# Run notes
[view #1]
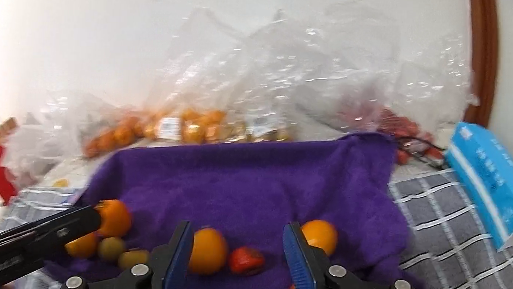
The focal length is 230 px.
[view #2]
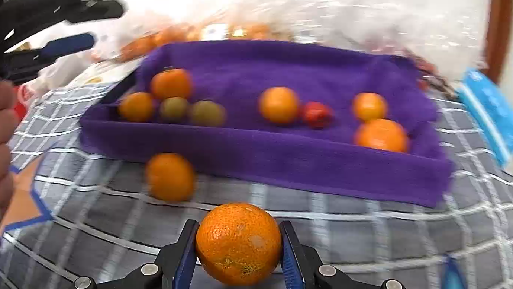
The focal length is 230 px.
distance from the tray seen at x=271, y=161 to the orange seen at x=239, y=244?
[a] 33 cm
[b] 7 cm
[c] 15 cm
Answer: b
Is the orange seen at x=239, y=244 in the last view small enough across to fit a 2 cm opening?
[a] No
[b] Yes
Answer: a
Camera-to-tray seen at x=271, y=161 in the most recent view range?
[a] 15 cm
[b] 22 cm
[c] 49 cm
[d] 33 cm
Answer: a
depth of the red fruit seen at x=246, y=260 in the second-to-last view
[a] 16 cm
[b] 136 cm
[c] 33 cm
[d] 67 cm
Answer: a
